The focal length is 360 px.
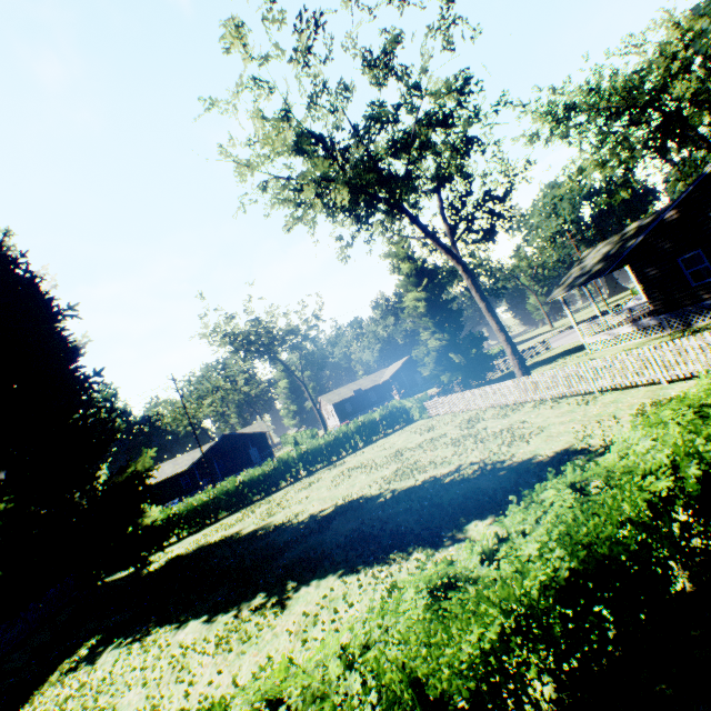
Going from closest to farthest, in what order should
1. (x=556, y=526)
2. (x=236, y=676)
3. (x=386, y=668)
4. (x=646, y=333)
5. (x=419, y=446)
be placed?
1. (x=386, y=668)
2. (x=556, y=526)
3. (x=236, y=676)
4. (x=419, y=446)
5. (x=646, y=333)

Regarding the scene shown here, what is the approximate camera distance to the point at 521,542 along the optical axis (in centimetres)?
379

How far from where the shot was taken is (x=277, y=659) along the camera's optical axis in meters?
6.62

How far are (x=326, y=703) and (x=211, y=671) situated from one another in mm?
6500

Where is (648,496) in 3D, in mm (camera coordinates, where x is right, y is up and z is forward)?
(3107, -1492, 3773)

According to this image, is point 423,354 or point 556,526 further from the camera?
point 423,354

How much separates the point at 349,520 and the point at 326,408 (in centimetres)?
5621

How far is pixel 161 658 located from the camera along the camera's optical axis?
8617 millimetres

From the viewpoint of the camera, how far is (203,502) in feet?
81.6

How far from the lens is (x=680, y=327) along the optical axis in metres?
19.1

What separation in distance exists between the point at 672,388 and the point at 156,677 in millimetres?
15998

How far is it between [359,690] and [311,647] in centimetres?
464

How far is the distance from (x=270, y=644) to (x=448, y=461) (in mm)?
8625

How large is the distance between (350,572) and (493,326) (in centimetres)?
1539

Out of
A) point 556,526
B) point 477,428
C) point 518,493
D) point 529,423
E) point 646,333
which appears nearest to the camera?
point 556,526

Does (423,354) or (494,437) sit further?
(423,354)

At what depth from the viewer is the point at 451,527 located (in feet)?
28.5

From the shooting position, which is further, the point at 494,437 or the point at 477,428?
the point at 477,428

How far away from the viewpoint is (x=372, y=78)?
16.8 meters

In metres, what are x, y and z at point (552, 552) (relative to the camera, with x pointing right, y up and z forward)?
(1.91, -1.91, 3.45)

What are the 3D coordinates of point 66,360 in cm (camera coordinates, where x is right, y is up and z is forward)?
(-1417, -24, 1741)

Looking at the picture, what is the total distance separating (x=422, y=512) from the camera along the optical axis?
1027 centimetres

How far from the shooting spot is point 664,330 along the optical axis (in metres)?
20.8
